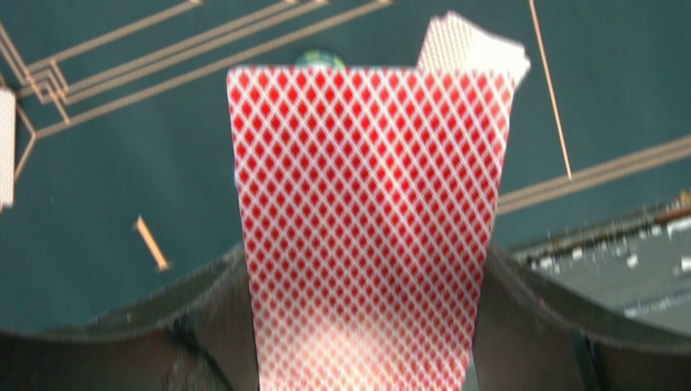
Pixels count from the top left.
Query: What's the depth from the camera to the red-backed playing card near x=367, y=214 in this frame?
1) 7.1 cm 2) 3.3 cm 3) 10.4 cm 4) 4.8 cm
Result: 3)
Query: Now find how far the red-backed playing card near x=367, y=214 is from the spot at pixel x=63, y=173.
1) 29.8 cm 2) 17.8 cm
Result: 1)
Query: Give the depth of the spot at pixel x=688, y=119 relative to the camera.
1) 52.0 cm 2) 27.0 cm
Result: 2)
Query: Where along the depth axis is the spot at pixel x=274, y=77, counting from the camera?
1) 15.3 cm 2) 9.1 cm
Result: 2)
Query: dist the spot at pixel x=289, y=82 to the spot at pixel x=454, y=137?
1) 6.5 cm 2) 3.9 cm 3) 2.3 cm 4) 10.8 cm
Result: 2)
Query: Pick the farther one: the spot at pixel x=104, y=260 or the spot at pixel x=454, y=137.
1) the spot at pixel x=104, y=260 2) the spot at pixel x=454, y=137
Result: 1)
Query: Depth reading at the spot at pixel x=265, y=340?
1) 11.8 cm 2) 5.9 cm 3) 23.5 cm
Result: 1)
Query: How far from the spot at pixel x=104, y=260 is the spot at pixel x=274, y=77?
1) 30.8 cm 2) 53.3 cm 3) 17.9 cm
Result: 1)
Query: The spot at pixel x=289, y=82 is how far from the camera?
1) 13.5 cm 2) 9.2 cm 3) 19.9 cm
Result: 2)
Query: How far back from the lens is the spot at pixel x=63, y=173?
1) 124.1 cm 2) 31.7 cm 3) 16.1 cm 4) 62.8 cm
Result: 2)
